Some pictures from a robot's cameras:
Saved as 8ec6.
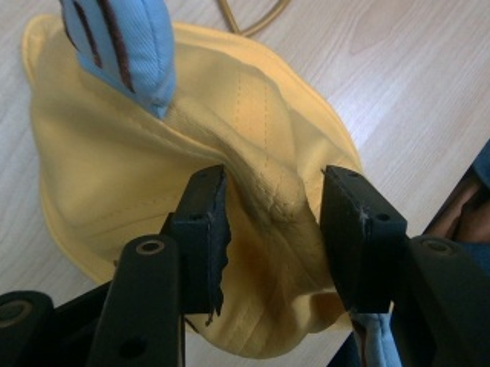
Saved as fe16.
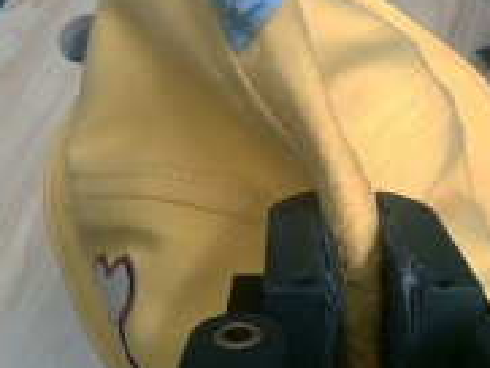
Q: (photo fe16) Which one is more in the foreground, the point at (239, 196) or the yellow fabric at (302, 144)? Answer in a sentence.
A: Between the yellow fabric at (302, 144) and the point at (239, 196), the nearer to the camera turns out to be the yellow fabric at (302, 144).
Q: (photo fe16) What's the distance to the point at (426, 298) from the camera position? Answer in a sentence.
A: The distance from the camera to the point at (426, 298) comes out to 7.6 centimetres.
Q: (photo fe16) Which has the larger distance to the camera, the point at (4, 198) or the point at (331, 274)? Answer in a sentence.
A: For the point at (4, 198) versus the point at (331, 274), the deeper object is the point at (4, 198).
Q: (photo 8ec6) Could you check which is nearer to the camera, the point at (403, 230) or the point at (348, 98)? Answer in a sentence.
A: In the depth comparison of the point at (403, 230) and the point at (348, 98), the closer one is the point at (403, 230).
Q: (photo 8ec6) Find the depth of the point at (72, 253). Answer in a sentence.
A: From the lens, the point at (72, 253) is about 18.5 centimetres away.
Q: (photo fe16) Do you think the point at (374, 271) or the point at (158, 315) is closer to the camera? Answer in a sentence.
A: Measured from the camera, the closer of the point at (374, 271) and the point at (158, 315) is the point at (374, 271).
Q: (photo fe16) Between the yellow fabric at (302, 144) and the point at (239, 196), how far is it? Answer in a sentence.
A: The 3D distance between the point at (239, 196) and the yellow fabric at (302, 144) comes to 3.5 centimetres.
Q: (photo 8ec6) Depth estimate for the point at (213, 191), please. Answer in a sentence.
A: The estimated depth of the point at (213, 191) from the camera is 8.9 centimetres.
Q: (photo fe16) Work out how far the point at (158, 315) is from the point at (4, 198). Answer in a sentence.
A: Taking depth into account, the point at (158, 315) and the point at (4, 198) are 37.3 centimetres apart.
